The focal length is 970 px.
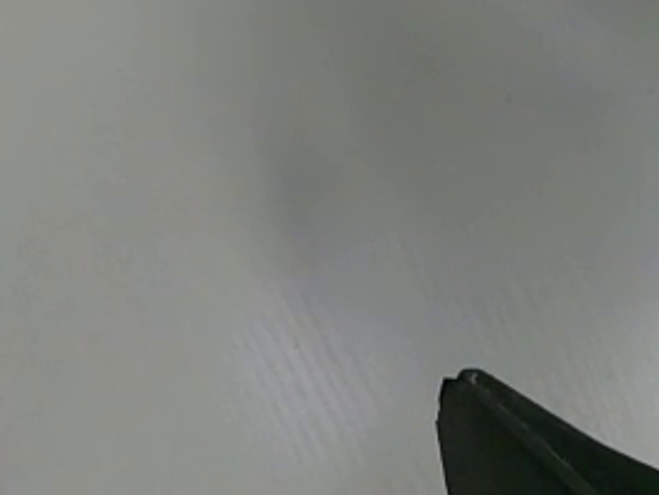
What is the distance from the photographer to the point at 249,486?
334mm

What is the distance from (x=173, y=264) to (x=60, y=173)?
0.053 m

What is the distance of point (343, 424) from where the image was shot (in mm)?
318

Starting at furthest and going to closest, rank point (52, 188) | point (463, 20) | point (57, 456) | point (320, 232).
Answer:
point (57, 456), point (52, 188), point (320, 232), point (463, 20)

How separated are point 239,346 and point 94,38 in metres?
0.114

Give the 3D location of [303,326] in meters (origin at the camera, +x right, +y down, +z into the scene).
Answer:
(-0.009, 0.026, 0.316)

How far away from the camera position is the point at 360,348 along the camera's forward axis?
0.311 m

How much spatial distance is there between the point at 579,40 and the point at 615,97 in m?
0.019

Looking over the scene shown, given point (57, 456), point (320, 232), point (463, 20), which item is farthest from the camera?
point (57, 456)

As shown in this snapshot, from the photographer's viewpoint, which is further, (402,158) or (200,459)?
(200,459)

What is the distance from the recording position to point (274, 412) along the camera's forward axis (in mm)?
325

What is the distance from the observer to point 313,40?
297 mm

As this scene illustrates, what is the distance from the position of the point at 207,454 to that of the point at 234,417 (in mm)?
18

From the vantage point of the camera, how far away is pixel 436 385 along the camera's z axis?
0.306m

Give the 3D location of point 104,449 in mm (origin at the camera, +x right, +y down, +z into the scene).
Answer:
(-83, 74, 350)

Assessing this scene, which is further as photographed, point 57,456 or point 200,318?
point 57,456

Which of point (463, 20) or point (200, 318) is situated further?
point (200, 318)

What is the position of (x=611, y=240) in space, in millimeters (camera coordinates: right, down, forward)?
(78, -2, 282)

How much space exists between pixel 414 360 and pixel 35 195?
0.145 meters

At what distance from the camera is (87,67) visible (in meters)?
0.323

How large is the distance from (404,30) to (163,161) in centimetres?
9.1

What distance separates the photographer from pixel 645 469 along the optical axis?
10.5 centimetres

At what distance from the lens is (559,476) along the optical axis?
0.102 m
